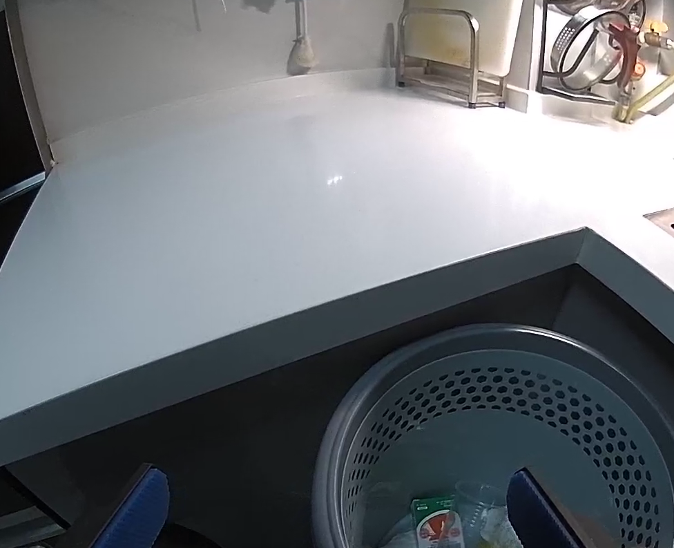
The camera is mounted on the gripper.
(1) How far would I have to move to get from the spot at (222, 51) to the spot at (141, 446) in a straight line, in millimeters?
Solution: about 645 mm
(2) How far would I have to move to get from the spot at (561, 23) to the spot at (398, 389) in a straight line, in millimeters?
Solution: about 665 mm
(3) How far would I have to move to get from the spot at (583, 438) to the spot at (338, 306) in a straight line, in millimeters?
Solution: about 251 mm
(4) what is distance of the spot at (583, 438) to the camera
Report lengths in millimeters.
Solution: about 301 mm
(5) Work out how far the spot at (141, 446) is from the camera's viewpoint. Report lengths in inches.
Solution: about 9.7 in
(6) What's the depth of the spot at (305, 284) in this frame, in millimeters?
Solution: about 250 mm
